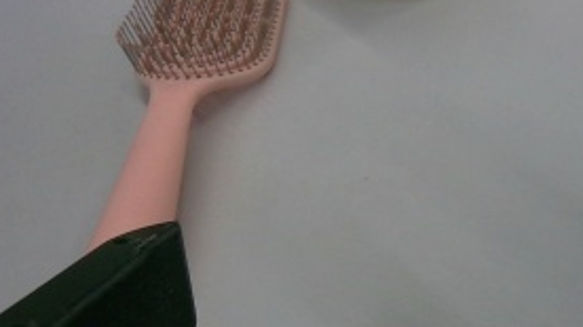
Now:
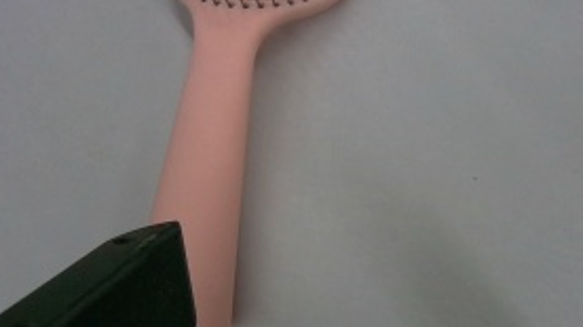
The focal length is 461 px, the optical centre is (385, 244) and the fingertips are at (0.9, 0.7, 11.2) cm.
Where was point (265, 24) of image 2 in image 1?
[201, 87]
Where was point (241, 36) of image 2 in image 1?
[183, 94]
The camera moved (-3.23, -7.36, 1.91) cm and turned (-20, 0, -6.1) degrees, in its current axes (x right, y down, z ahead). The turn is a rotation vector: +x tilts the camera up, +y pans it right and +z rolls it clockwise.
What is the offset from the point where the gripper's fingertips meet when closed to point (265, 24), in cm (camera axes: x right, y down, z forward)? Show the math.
Same point in image 1: (201, 87)
Lens distortion: small
Without the rotation = (201, 87) rotated by (20, 0, 6.1) degrees = (191, -152)
Shift in y = -152 − 24 = -176 px
Pixels from centre = -152 − 244 = -396 px
Depth = (focal length × move down − pixels from centre × move ahead) ÷ shift = (461 × (-7.36) − (-396) × 1.91) ÷ (-176) = (-3392.96 − (-756.36)) ÷ (-176) = -2636.6 ÷ (-176) = 15.0 cm
Right of the camera = (x − centre x) × depth ÷ focal length = (265 − 385) × 15.0 ÷ 461 = -3.9 cm
Down from the camera = (y − centre y) × depth ÷ focal length = (24 − 244) × 15.0 ÷ 461 = -7.2 cm
From the fingertips = (right, down, depth) − fingertips = (-3.9, -7.2, 15.0) − (0.9, 0.7, 11.2) = (-4.8, -7.9, 3.8) cm
Would the fingertips close on that exact spot? no
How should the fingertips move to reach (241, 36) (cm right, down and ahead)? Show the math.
Same point in image 1: (183, 94)
Lens distortion: small
Without the rotation = (183, 94) rotated by (20, 0, 6.1) degrees = (170, -144)
Shift in y = -144 − 36 = -180 px
Pixels from centre = -144 − 244 = -388 px
Depth = (focal length × move down − pixels from centre × move ahead) ÷ shift = (461 × (-7.36) − (-388) × 1.91) ÷ (-180) = (-3392.96 − (-741.08)) ÷ (-180) = -2651.88 ÷ (-180) = 14.7 cm
Right of the camera = (x − centre x) × depth ÷ focal length = (241 − 385) × 14.7 ÷ 461 = -4.6 cm
Down from the camera = (y − centre y) × depth ÷ focal length = (36 − 244) × 14.7 ÷ 461 = -6.6 cm
From the fingertips = (right, down, depth) − fingertips = (-4.6, -6.6, 14.7) − (0.9, 0.7, 11.2) = (-5.5, -7.3, 3.5) cm
Would the fingertips close on that exact spot? no
